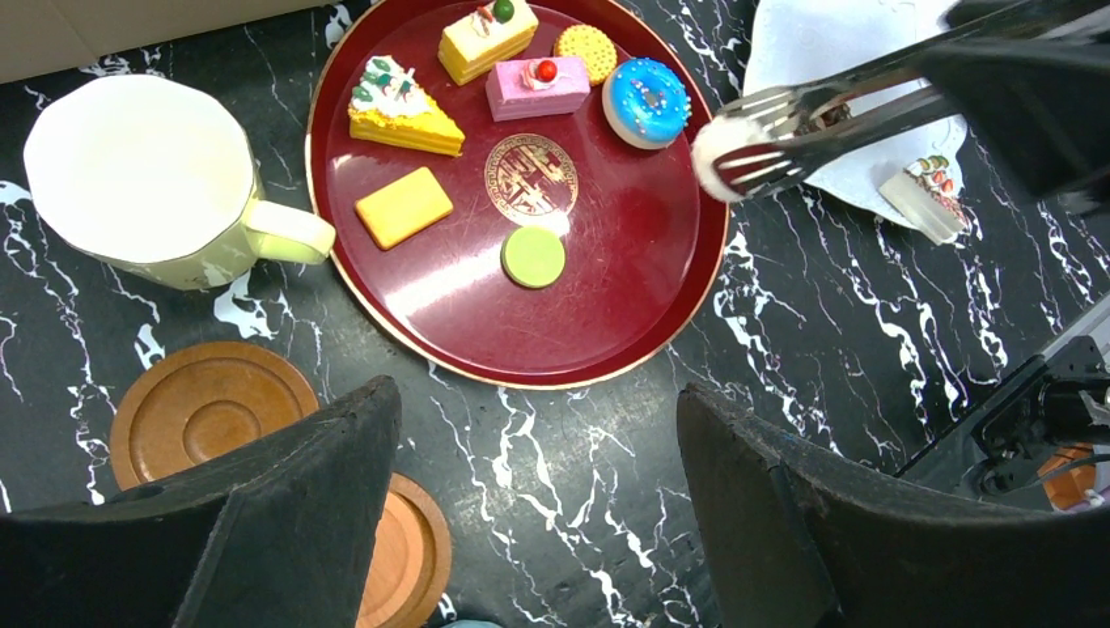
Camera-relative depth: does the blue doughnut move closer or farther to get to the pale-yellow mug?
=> closer
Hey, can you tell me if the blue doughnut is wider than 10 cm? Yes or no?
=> no
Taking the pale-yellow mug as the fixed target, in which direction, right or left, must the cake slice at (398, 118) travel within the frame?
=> left
